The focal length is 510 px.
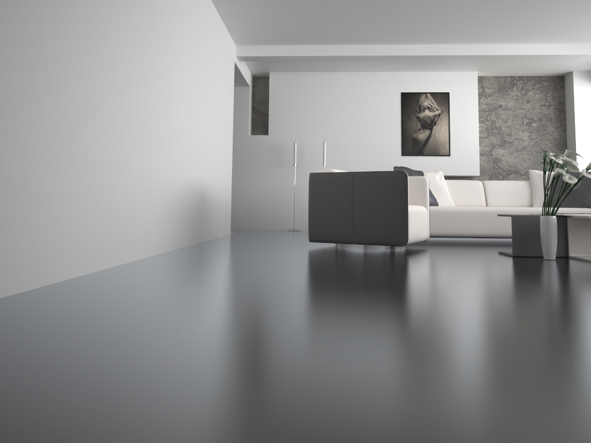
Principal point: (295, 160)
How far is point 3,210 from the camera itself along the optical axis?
189 centimetres

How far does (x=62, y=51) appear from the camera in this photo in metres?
2.31

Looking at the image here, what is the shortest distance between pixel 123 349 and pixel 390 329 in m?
0.73

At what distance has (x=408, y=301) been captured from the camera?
1.91 m

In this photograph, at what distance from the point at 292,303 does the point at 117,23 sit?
1.97 m

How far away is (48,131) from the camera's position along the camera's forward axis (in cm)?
220

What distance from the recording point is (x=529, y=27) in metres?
6.01

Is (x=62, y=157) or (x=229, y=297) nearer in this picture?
(x=229, y=297)

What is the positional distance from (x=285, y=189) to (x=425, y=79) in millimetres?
2792

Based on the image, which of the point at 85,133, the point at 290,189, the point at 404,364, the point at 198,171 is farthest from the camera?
the point at 290,189

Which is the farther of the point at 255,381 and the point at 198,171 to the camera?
the point at 198,171

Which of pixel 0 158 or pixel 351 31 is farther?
pixel 351 31

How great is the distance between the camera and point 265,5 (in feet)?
17.8

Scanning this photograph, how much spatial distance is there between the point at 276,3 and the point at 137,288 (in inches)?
155

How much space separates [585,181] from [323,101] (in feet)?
12.7

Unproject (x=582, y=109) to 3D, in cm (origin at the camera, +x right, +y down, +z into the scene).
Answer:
(440, -78, 778)

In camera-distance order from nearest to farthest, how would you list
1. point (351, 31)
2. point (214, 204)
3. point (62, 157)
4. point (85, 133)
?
1. point (62, 157)
2. point (85, 133)
3. point (214, 204)
4. point (351, 31)

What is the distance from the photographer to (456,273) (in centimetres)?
277

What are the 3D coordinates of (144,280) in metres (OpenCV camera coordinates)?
(-0.71, 0.56, 2.39)

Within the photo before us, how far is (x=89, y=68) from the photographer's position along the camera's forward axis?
8.45ft

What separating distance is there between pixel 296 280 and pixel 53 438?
1.72 meters

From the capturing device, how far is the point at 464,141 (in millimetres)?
7839

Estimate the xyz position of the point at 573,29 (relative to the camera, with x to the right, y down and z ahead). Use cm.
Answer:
(331, -156, 605)
